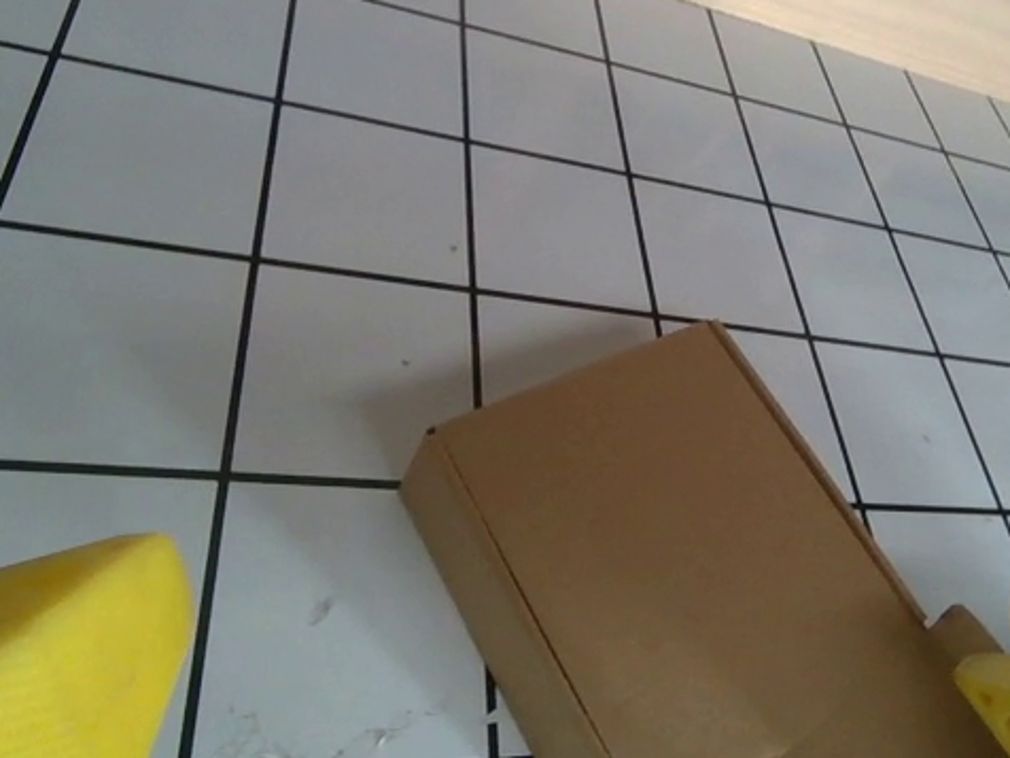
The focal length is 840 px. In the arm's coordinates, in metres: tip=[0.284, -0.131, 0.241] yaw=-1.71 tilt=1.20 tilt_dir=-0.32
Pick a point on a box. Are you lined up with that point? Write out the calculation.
Box: pixel (680, 604)
Where the gripper would land, going straight down: below the image
Error right in the image: about 0.114 m
Error up in the image: about 0.066 m
Image right, in the arm's axes = (cos(yaw), sin(yaw)) = (cos(-1.71), sin(-1.71)) = (-0.139, -0.990)
Image up, in the arm's axes = (-sin(yaw), cos(yaw)) = (0.990, -0.139)
Move = error right * image right + error up * image up = 0.114 * (-0.139, -0.990) + 0.066 * (0.990, -0.139) = (0.049, -0.122) m
Goal = tip + move = (0.284, -0.131) + (0.049, -0.122) = (0.333, -0.253) m
Distance to move = sqrt(0.049^2 + (-0.122)^2) = 0.131 m
Lined up (within 0.02 m)? 0.131 >= 0.02, so no
